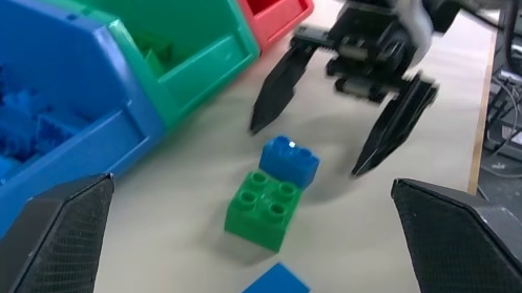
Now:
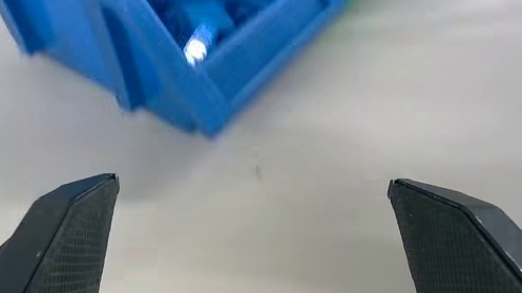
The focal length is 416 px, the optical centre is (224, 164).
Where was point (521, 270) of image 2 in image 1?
on the gripper
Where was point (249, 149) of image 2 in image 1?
hidden
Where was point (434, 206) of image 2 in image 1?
on the gripper
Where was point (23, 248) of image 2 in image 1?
on the gripper
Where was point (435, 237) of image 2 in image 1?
on the gripper
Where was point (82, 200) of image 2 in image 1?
on the gripper
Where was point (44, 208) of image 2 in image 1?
on the gripper
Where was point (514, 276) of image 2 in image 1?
on the gripper
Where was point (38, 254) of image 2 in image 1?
on the gripper
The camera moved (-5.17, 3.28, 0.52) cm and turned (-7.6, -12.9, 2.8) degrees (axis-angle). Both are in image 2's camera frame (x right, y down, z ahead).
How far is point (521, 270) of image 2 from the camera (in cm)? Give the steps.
In image 1: it moves with the camera, so can't triangulate
Depth ≈ 6.2 cm
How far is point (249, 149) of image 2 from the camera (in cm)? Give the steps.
In image 1: hidden, so can't triangulate
Depth ≈ 20.2 cm
